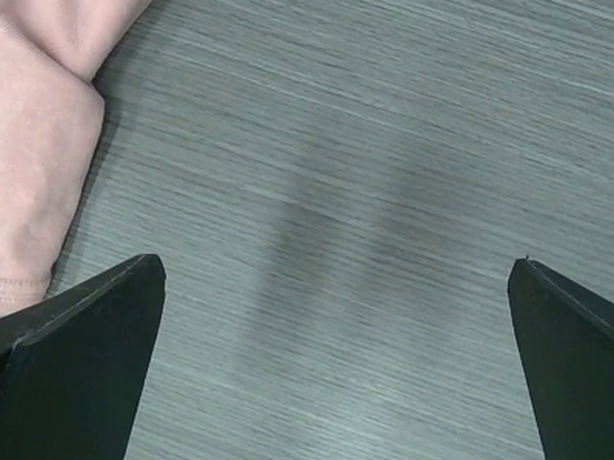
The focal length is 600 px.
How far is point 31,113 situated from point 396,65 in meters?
0.151

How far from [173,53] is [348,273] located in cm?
12.4

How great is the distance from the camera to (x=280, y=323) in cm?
26.4

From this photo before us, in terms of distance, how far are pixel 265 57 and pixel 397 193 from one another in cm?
8.3

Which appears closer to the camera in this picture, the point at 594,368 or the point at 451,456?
the point at 594,368

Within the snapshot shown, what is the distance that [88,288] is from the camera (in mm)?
123

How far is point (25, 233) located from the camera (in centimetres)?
25.4

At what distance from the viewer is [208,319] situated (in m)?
0.267

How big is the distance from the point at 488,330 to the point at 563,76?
114 mm

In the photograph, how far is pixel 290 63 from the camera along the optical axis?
0.263 m

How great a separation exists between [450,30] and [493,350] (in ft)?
0.457

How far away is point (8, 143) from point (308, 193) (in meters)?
0.124

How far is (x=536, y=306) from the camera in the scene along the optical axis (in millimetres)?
130

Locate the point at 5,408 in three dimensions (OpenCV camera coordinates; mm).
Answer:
(-41, 25, 86)

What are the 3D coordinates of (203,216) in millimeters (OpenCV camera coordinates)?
(-45, -6, 267)

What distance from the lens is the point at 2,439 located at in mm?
86

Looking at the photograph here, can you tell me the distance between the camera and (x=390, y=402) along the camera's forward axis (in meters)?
0.259

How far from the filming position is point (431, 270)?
25.7 centimetres

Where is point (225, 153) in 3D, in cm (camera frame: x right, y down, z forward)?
(-3.5, -3.4, 26.6)

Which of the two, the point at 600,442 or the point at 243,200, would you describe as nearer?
the point at 600,442

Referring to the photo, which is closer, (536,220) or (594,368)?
(594,368)
